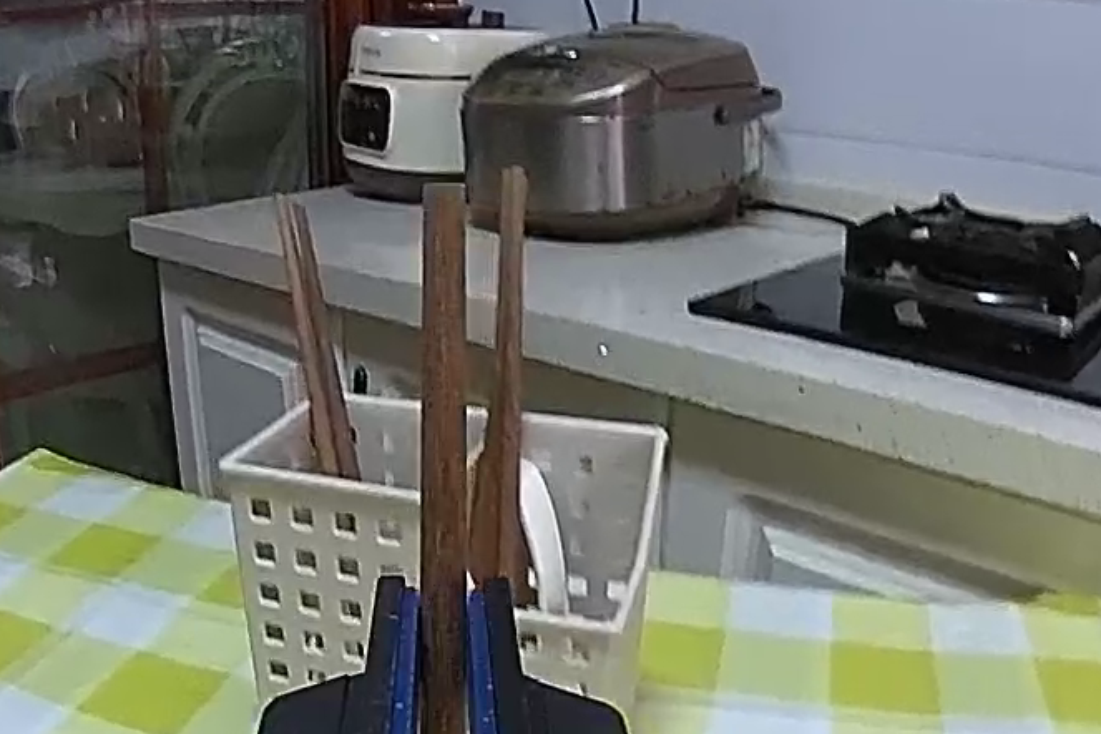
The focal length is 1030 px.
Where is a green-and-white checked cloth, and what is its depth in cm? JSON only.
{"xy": [40, 645], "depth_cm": 50.4}
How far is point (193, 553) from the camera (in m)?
0.606
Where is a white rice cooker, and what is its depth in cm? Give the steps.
Location: (411, 75)
Edges: (359, 190), (453, 25)
Apparent size = √((453 − 359)² + (190 − 25)²) = 190 px
Physical size ≈ 24.6 cm
Depth = focal length × physical size ÷ apparent size = 1030 × 24.6 ÷ 190 = 133.4 cm
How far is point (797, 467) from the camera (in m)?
0.661
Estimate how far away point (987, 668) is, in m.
0.460
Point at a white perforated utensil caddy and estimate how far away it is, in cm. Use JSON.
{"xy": [318, 540], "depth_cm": 36.2}
